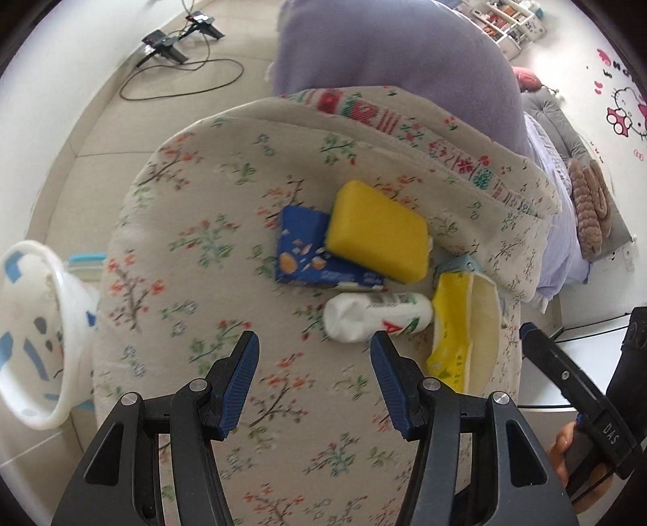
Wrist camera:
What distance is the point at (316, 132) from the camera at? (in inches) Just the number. 6.9
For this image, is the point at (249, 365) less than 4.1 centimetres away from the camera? no
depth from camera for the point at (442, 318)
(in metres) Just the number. 0.218
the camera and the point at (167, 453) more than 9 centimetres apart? yes
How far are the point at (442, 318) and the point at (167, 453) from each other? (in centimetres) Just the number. 27.4
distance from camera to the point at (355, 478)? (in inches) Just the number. 7.1
